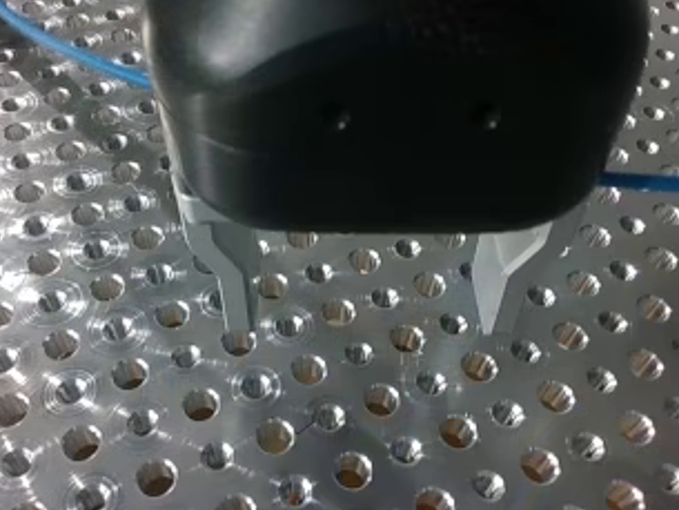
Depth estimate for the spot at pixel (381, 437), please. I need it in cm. 16.2
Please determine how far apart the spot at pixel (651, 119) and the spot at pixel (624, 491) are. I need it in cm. 14.2
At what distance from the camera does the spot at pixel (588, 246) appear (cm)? 20.7
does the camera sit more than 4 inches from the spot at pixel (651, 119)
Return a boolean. true
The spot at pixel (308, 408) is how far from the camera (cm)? 16.6
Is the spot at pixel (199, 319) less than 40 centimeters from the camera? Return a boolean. true
